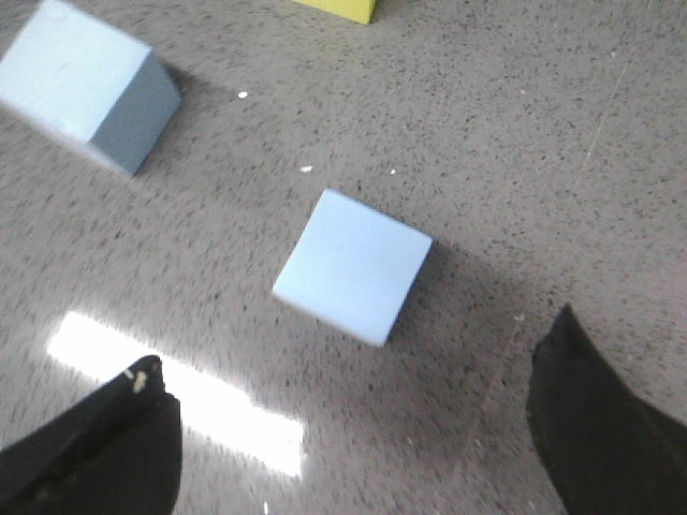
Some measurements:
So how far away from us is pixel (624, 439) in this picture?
roughly 3.2 inches
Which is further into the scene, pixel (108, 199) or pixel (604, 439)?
pixel (108, 199)
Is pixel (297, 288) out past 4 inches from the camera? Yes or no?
yes
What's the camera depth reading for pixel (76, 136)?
roughly 10.2 inches
